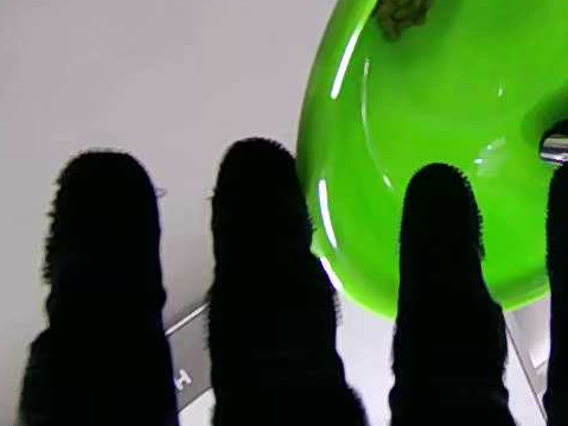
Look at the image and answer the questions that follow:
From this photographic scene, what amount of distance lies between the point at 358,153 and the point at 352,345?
14.16 inches

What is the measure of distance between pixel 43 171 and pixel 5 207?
0.029 m

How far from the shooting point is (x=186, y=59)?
44.2 cm

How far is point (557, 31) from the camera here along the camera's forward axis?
21.0 cm

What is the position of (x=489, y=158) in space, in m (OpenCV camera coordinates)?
(0.074, -0.019, 0.225)

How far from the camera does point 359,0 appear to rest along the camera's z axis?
13.3 centimetres

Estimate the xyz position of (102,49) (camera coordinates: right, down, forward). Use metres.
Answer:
(-0.112, -0.105, 0.427)

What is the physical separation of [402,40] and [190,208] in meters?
0.290

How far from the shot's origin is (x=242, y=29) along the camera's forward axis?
1.475 ft

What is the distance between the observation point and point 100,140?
1.436 ft

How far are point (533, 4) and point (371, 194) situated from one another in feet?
0.282

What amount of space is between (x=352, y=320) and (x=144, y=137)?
214 mm

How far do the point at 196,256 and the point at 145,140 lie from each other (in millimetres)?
86

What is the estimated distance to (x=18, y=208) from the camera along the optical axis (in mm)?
431

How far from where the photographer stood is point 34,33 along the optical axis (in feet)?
1.366

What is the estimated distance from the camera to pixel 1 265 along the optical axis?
0.434 m

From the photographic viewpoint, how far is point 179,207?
45.9 centimetres

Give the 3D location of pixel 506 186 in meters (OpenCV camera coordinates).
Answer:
(0.082, -0.009, 0.228)
